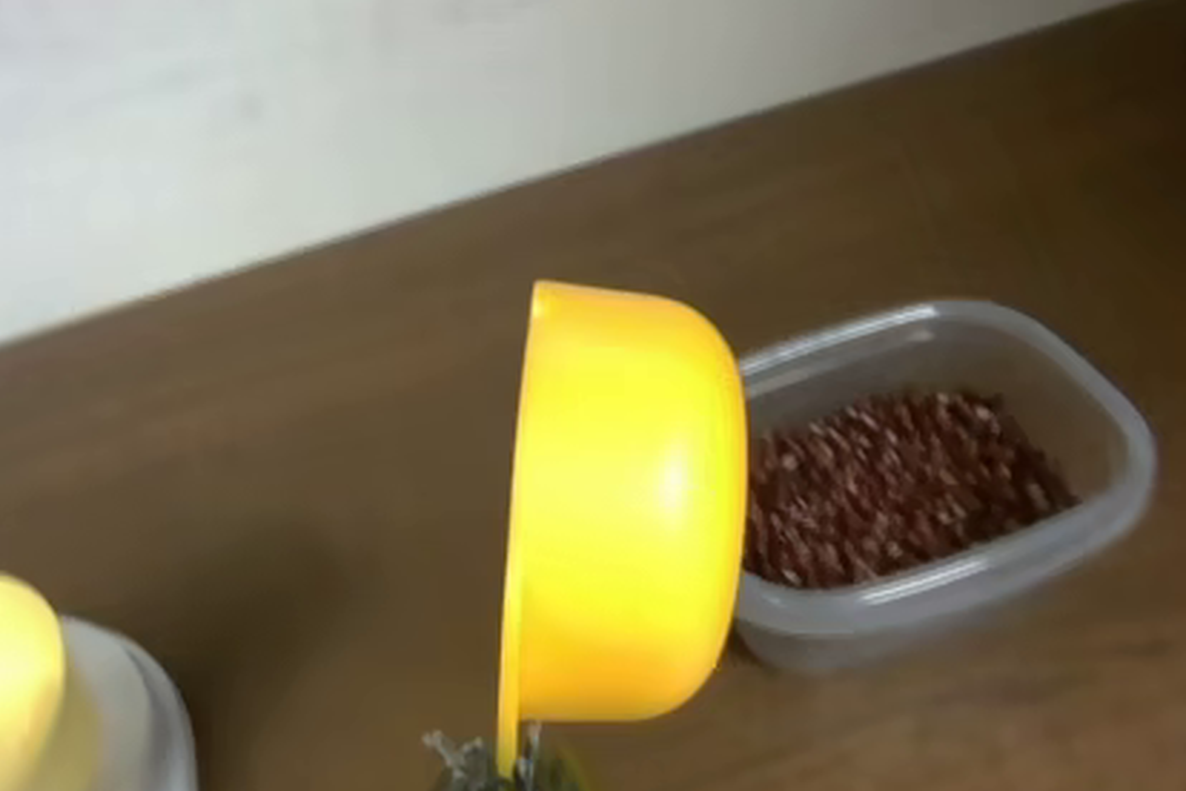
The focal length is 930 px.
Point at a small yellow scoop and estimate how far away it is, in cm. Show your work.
Position in the image: (631, 448)
Edge pixels: (612, 720), (643, 297)
Size in pixels = sqrt((643 - 612)^2 + (720 - 297)^2) = 424 px
Physical size ≈ 4.7 cm
Depth = focal length * physical size / size in pixels = 930 * 4.7 / 424 = 10.3 cm
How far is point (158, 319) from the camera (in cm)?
57.8
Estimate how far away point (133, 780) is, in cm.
32.7
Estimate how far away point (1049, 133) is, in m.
0.56
